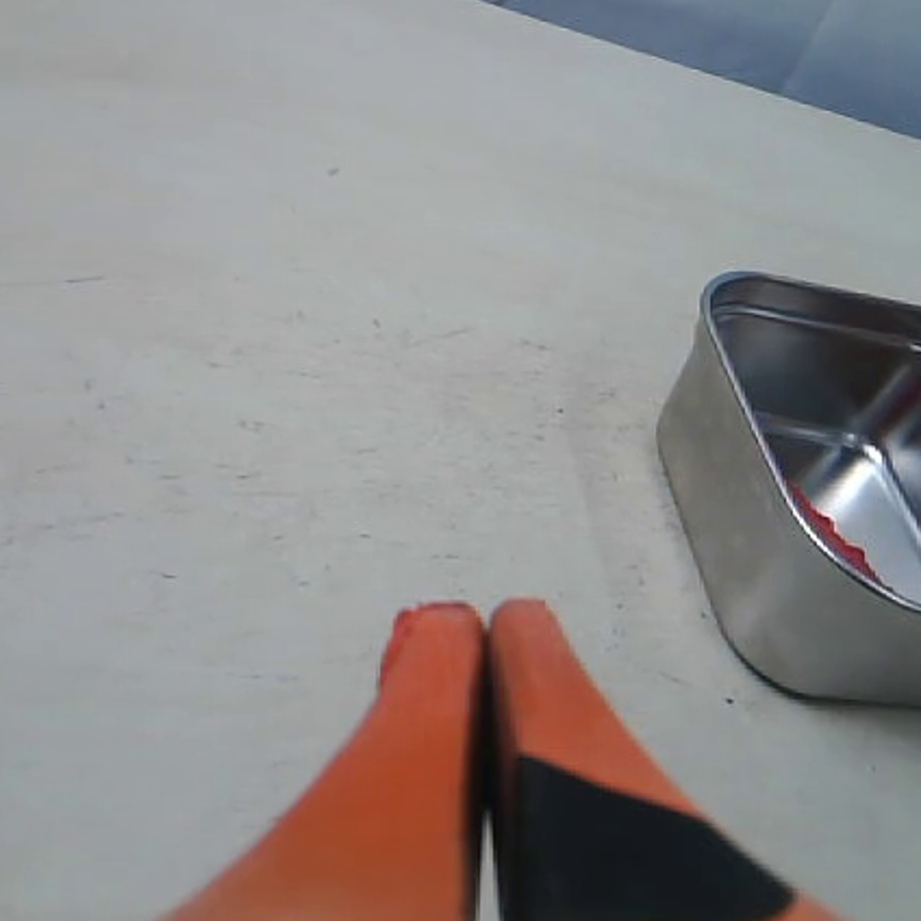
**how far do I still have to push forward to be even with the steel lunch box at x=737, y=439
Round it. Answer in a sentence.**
Measured along the approach axis, the fingertips are short of the steel lunch box at x=737, y=439 by 19 cm.

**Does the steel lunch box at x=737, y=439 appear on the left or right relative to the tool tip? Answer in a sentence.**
To bring the tool in line with the steel lunch box at x=737, y=439, nudge it right.

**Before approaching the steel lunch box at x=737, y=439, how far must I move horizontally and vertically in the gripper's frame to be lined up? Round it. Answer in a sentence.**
The in-plane displacement from the gripper axis to the steel lunch box at x=737, y=439 amounts to 8 cm to the right and 5 cm down.

